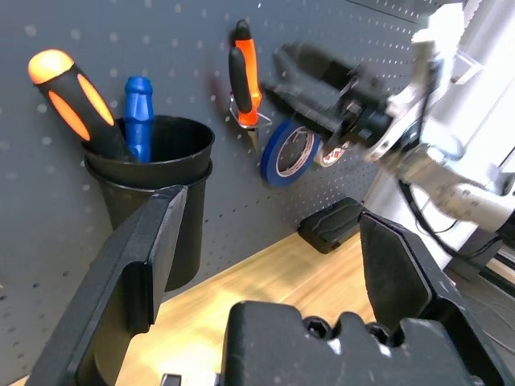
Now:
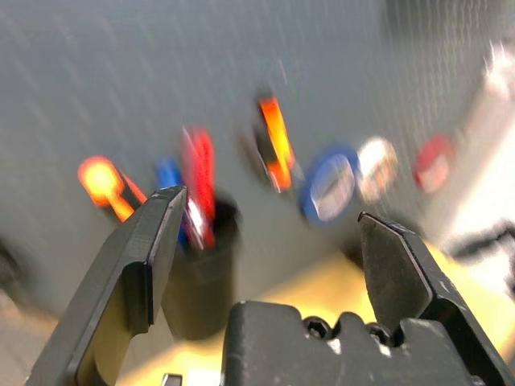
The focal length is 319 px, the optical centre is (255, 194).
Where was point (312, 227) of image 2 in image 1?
[273, 192]
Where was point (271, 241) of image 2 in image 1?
[231, 201]
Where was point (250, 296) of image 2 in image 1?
[206, 262]
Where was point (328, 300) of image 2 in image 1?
[285, 275]
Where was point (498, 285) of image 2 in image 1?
hidden
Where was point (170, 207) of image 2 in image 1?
on the gripper
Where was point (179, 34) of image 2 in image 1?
out of view
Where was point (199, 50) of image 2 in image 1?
out of view
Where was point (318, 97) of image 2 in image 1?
[289, 42]
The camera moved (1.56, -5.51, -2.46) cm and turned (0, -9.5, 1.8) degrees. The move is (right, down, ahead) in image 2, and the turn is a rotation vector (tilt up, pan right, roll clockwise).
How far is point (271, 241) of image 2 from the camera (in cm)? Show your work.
In image 1: (231, 201)
Lens distortion: small
With the camera's turn undone = (231, 201) rotated by (0, 9.5, -1.8) degrees = (284, 201)
Disparity in y = 201 - 241 = -40 px
Pixels from centre = 201 - 194 = 7 px
Depth = (focal length × move down - pixels from centre × move ahead) / disparity = (319 × (-5.51) - 7 × (-2.46)) / (-40) = (-1757.69 - (-17.22)) / (-40) = -1740.47 / (-40) = 43.5 cm
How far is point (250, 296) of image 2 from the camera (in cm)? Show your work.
In image 1: (206, 262)
Lens distortion: small
With the camera's turn undone = (206, 262) rotated by (0, 9.5, -1.8) degrees = (261, 262)
Disparity in y = 262 - 296 = -34 px
Pixels from centre = 262 - 194 = 68 px
Depth = (focal length × move down - pixels from centre × move ahead) / disparity = (319 × (-5.51) - 68 × (-2.46)) / (-34) = (-1757.69 - (-167.28)) / (-34) = -1590.41 / (-34) = 46.8 cm
